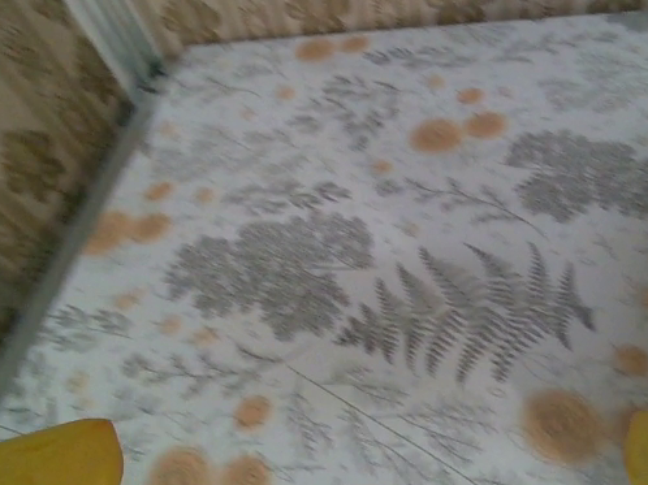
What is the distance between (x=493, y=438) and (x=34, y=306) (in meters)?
0.38

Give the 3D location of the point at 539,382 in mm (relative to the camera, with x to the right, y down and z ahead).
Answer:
(122, 80, 275)

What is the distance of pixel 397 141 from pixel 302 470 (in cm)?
25.9

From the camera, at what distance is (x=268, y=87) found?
1.625ft

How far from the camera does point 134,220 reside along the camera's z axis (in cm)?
43.0

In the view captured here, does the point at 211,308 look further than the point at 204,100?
No

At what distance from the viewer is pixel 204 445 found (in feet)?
0.99

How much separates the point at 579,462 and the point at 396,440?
96mm

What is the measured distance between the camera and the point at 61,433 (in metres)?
0.09

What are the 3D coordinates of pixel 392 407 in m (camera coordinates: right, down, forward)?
(0.040, 0.096, 0.288)

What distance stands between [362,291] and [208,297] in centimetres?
11.1

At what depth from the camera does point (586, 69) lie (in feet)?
1.36

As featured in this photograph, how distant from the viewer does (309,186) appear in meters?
0.41

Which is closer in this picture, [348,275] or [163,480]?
[163,480]

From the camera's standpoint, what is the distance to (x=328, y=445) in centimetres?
28.4

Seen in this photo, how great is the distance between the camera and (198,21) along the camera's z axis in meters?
0.56

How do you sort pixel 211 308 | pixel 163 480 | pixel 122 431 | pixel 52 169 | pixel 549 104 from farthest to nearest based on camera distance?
pixel 52 169
pixel 549 104
pixel 211 308
pixel 122 431
pixel 163 480

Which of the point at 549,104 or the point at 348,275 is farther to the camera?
the point at 549,104

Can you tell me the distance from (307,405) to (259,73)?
0.34m

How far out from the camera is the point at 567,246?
1.055 feet

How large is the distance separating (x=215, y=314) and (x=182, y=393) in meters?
0.06

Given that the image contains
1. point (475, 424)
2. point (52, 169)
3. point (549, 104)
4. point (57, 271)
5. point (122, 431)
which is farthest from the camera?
point (52, 169)

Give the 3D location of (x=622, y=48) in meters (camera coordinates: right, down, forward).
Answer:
(0.256, -0.167, 0.418)
